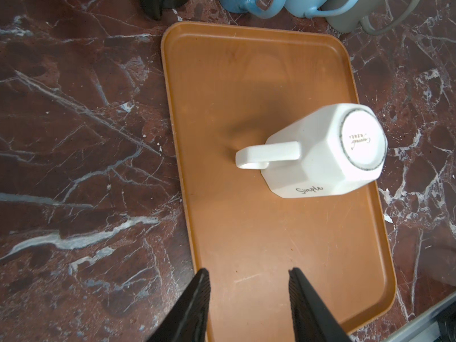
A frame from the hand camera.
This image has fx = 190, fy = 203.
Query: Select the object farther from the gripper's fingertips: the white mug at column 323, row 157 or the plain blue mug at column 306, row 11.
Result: the plain blue mug
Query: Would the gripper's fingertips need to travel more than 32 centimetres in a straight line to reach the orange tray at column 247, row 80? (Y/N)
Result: N
